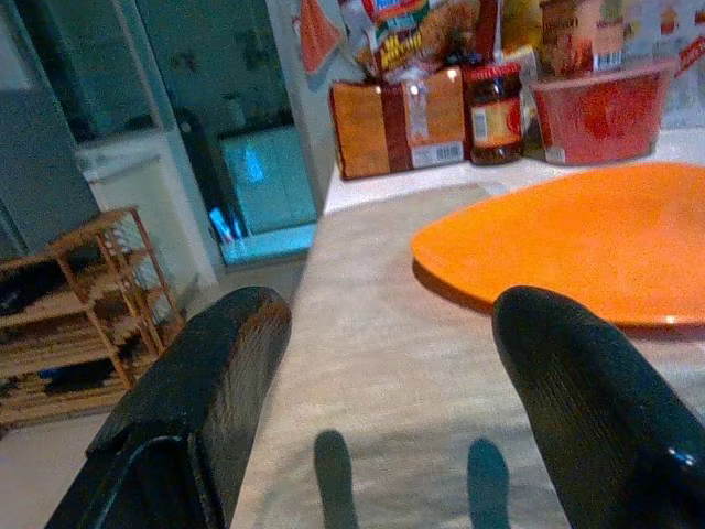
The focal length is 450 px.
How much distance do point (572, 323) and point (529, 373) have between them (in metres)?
0.016

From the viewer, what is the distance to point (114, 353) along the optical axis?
1.296 meters

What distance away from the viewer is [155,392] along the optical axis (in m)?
0.064

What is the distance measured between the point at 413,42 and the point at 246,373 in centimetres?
52.2

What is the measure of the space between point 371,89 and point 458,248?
1.026 feet

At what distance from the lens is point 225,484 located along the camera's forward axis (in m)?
0.068

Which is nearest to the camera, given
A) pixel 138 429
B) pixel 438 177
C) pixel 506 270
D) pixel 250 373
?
pixel 138 429

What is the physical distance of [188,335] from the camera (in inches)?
3.01

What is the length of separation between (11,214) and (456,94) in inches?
46.82

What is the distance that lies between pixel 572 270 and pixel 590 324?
0.615 feet

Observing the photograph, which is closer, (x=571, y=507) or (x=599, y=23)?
(x=571, y=507)

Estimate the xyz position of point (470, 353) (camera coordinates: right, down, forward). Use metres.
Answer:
(0.051, 0.040, 0.201)

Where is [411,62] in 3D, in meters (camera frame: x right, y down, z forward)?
(0.064, -0.237, 0.519)

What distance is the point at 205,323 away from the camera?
80 millimetres

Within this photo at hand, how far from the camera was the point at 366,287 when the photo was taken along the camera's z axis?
0.286m

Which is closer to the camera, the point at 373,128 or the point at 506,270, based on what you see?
the point at 506,270

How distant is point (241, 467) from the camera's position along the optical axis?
76mm

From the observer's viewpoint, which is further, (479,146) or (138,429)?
(479,146)

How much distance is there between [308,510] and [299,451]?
0.077 ft

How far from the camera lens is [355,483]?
17.5 centimetres

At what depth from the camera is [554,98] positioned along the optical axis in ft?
1.406

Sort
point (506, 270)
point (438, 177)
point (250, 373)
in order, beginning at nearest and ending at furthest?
point (250, 373) < point (506, 270) < point (438, 177)

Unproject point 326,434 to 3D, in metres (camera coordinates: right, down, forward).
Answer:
(-0.012, 0.067, 0.176)
